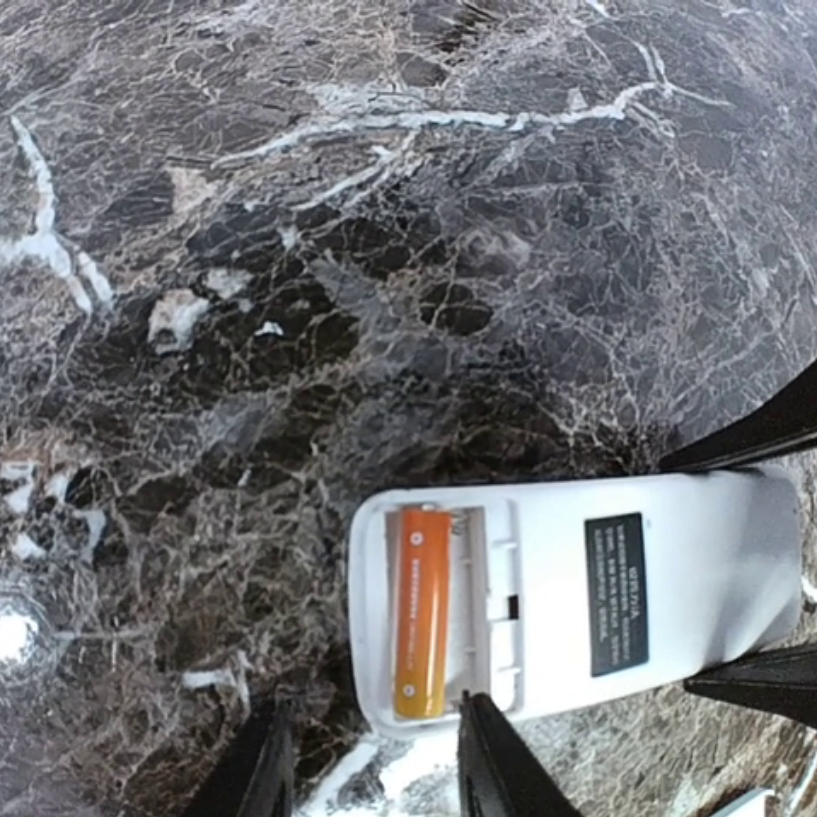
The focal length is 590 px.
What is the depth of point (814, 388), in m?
0.10
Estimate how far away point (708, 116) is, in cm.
19.9
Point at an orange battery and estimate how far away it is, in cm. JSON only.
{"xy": [423, 527], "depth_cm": 11.5}
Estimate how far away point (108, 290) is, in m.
0.13
